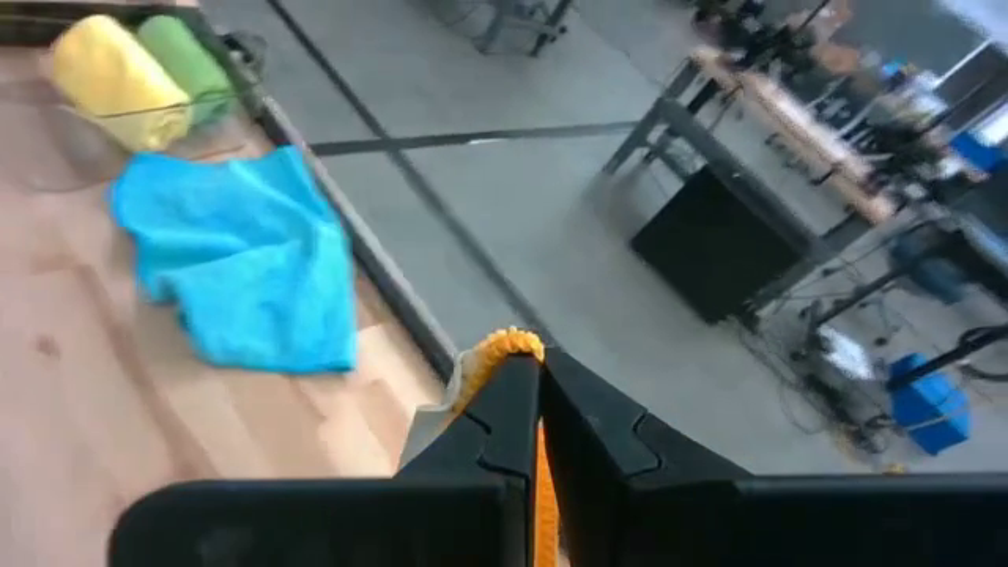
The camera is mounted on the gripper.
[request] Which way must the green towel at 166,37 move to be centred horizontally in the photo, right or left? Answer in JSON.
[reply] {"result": "right"}
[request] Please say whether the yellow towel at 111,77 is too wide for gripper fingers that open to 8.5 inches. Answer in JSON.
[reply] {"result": false}
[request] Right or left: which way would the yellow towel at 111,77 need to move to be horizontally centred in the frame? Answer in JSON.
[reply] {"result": "right"}
